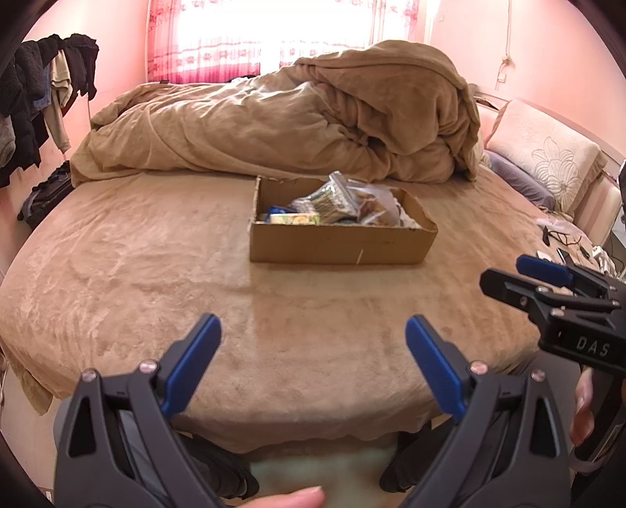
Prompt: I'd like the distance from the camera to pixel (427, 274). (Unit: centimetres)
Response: The estimated depth of pixel (427, 274) from the camera is 33.2 centimetres.

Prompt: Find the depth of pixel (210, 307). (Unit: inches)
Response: The range from the camera to pixel (210, 307) is 9.9 inches.

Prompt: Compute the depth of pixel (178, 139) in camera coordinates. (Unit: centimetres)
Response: Pixel (178, 139) sits 46.3 centimetres from the camera.

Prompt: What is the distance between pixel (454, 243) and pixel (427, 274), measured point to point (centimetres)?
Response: The vector from pixel (454, 243) to pixel (427, 274) has a length of 13.1 centimetres.

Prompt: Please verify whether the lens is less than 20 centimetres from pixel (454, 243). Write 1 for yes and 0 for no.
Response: 0

